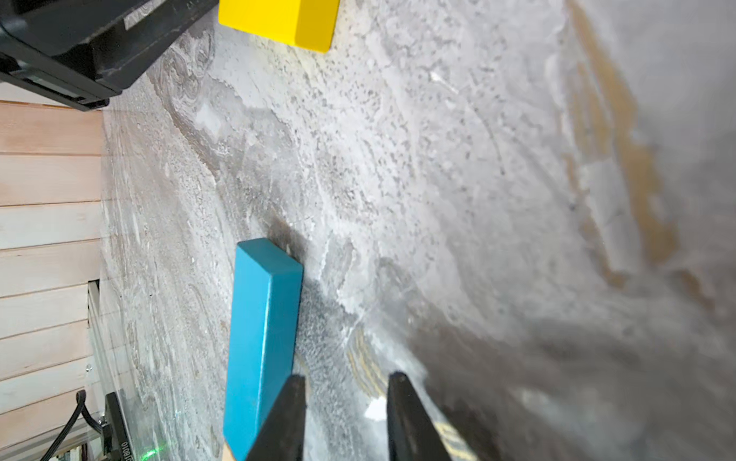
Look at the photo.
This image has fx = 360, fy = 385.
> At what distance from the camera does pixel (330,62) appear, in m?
0.116 m.
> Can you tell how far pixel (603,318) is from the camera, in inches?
Roughly 2.8 in.
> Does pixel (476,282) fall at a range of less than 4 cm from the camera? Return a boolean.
False
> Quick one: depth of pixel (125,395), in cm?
Estimated at 41.7 cm.
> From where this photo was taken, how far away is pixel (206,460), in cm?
Somewhere near 24.2 cm.
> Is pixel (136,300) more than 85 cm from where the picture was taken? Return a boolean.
False
